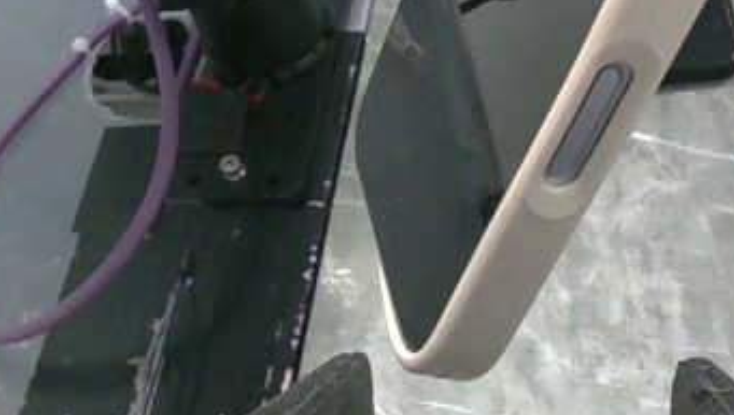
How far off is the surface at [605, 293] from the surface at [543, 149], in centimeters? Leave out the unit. 30.8
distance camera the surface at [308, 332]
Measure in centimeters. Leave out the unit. 43.5
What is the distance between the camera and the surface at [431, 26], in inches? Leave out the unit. 6.2
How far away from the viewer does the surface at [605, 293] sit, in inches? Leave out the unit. 16.1
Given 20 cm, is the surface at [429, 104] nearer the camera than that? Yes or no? Yes
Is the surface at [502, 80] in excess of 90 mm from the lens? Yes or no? Yes
